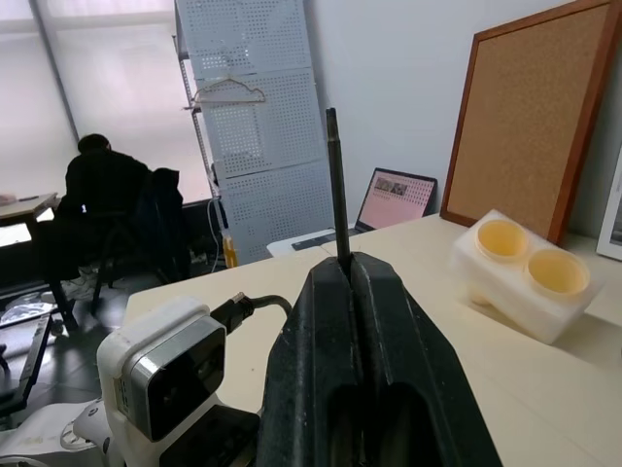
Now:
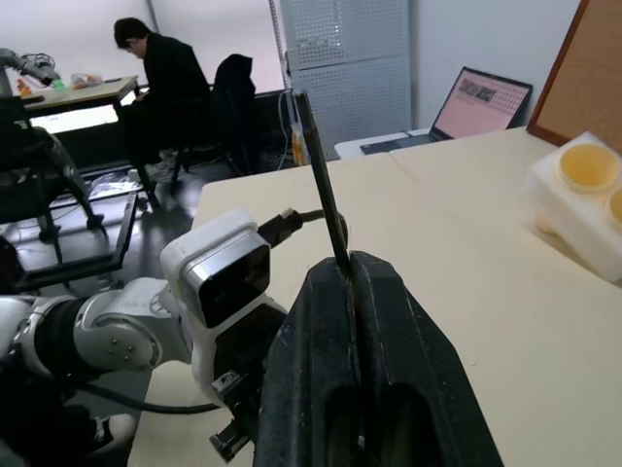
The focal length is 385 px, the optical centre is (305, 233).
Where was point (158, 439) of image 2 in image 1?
out of view
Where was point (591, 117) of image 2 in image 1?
[490, 200]
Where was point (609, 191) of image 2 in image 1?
[525, 258]
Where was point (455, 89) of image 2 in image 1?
[371, 187]
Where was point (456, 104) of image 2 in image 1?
[374, 200]
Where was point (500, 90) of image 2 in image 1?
[410, 185]
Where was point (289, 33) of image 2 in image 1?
[214, 147]
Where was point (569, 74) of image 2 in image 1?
[464, 167]
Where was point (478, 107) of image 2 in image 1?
[394, 201]
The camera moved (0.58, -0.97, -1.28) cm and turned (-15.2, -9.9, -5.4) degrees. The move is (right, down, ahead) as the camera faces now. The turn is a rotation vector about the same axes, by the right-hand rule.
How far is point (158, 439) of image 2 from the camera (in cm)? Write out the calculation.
Same point in image 1: out of view, so can't triangulate
Depth ~ 29.8 cm
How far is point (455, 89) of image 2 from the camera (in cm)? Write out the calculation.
Same point in image 1: (371, 187)
Lens distortion: small
Corrected for the turn = (371, 187) rotated by (15.2, 9.9, 5.4) degrees = (460, 83)
Disparity in y = 83 - 89 = -6 px, too small to triangulate
Depth ~ 106.4 cm
